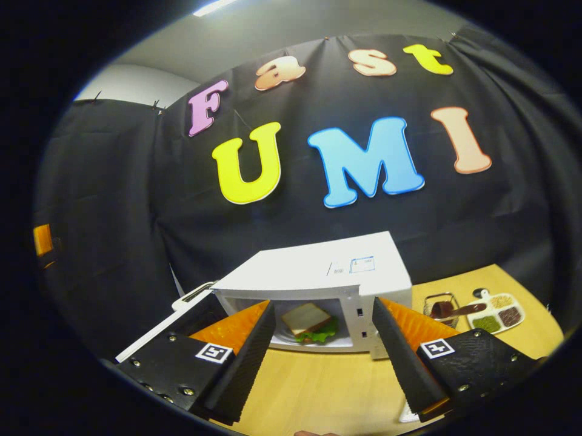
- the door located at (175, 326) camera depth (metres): 0.250
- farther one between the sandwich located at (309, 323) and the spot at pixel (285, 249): spot at pixel (285, 249)
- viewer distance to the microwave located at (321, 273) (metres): 0.347
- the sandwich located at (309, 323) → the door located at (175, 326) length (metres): 0.298
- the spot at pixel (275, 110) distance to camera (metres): 0.620
